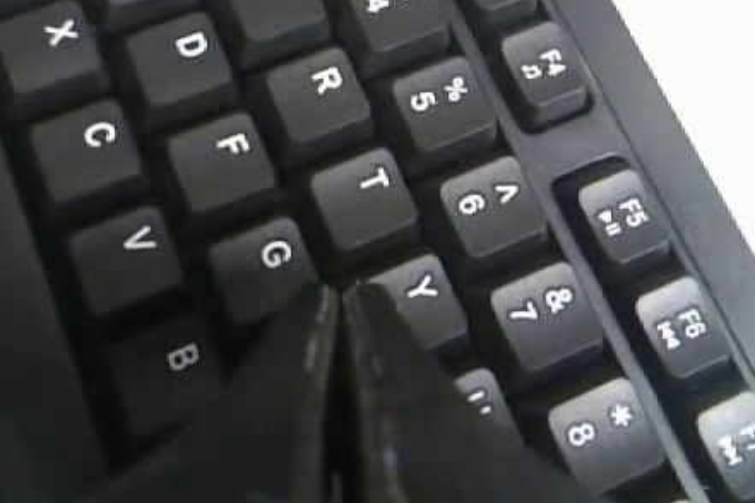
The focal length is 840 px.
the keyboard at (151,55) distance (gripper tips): 61 millimeters
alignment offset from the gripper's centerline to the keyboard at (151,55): 30 millimeters left and 40 millimeters up
